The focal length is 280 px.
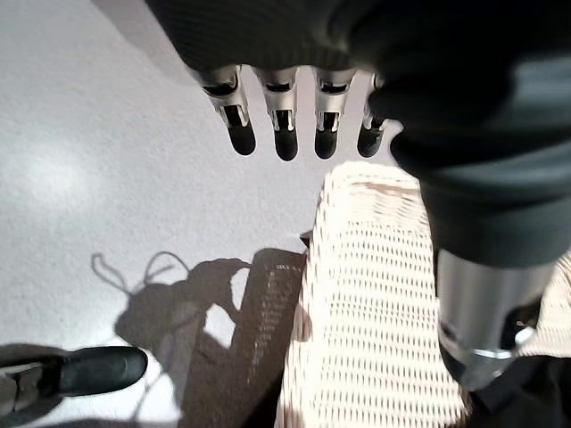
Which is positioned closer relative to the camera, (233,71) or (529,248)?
(529,248)

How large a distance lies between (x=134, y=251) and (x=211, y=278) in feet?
0.456

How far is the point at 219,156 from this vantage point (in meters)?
0.574

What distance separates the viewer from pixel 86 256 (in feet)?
1.539

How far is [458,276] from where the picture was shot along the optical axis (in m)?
0.083

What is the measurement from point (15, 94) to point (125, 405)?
600 millimetres

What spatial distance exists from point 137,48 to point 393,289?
2.403 ft

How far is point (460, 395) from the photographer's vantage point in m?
0.282

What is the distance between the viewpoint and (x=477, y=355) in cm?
9.8

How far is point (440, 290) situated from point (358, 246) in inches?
9.02

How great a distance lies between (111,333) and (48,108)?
1.455ft

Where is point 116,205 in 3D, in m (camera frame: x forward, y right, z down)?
(0.503, -0.314, -0.044)

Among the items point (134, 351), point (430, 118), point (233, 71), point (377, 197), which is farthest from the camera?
point (134, 351)

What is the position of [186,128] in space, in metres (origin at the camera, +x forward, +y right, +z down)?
(0.581, -0.217, -0.210)

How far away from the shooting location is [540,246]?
2.63 inches

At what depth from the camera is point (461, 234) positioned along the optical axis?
0.222 feet

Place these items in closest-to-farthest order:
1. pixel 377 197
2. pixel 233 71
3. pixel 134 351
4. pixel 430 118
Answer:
pixel 430 118, pixel 233 71, pixel 377 197, pixel 134 351

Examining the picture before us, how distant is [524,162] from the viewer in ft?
0.163

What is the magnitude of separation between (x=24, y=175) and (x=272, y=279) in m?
0.469

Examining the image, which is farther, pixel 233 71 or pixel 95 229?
pixel 95 229

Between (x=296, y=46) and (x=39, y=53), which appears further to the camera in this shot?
(x=39, y=53)

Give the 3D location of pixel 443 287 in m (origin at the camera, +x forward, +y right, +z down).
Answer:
(0.091, 0.049, 0.019)

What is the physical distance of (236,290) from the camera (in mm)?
496
